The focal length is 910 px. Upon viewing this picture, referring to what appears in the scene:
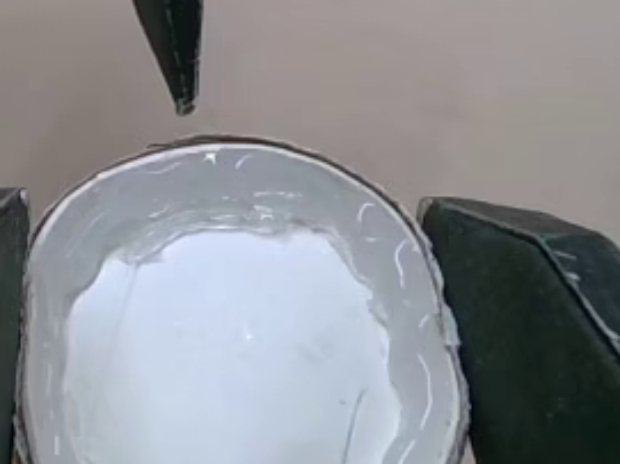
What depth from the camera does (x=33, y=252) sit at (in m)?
0.099

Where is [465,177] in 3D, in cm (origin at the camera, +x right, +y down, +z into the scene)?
(5.2, -1.9, 32.1)

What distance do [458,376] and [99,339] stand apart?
0.037m

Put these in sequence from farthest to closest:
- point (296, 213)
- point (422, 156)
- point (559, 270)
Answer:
point (422, 156), point (296, 213), point (559, 270)

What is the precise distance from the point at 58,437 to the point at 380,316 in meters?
0.036

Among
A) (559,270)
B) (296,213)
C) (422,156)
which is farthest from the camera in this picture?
(422,156)

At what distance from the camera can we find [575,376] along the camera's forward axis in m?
0.076

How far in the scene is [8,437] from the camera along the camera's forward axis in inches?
3.55

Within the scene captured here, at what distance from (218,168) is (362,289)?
0.021 m

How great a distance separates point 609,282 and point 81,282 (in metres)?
0.053

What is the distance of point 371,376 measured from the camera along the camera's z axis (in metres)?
0.096

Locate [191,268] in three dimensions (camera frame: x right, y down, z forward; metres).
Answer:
(-0.013, 0.004, 0.101)

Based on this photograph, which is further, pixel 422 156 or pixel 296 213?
pixel 422 156

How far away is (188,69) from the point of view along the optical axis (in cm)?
16.5

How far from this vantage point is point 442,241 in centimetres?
10.8

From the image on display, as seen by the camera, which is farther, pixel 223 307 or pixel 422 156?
pixel 422 156

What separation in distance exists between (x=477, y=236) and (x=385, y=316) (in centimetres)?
1.3

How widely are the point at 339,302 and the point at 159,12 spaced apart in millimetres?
87

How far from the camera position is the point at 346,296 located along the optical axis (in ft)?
0.328

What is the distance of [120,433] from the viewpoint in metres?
0.092

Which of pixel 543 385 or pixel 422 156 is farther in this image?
pixel 422 156

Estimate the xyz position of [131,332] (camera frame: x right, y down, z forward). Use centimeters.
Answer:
(-1.9, 1.1, 9.7)

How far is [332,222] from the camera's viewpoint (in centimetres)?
10.3
